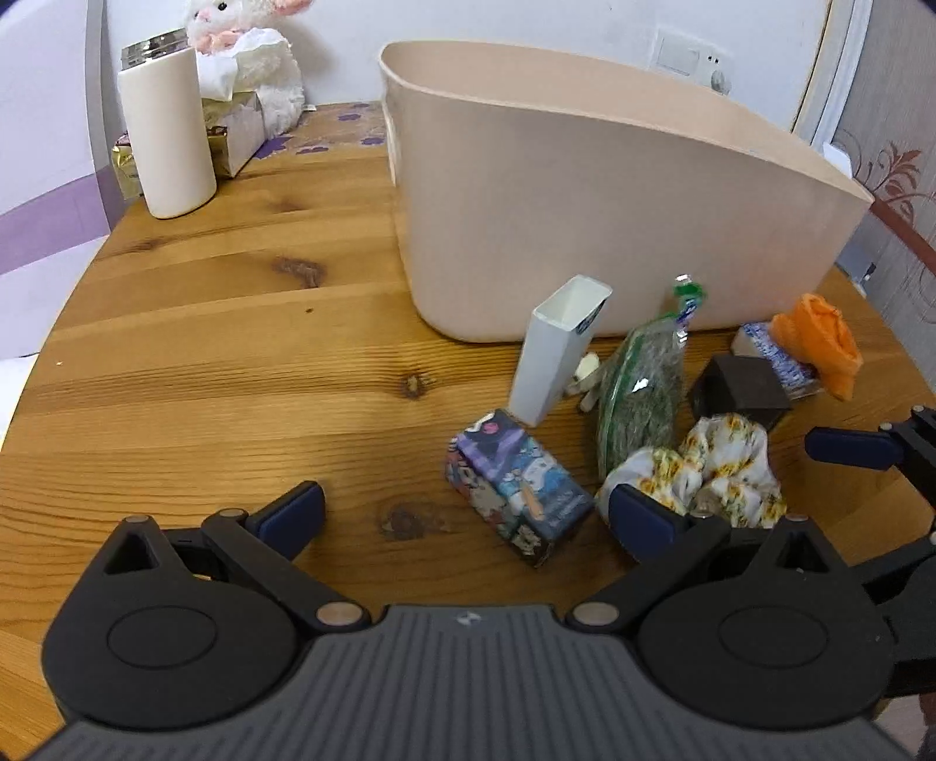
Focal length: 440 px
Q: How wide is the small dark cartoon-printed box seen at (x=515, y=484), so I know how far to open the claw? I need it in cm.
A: Approximately 3.3 centimeters.
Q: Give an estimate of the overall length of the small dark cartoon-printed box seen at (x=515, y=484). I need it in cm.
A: I'd say 5.0 centimeters.
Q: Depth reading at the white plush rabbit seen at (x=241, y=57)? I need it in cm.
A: Looks like 29.8 centimeters.
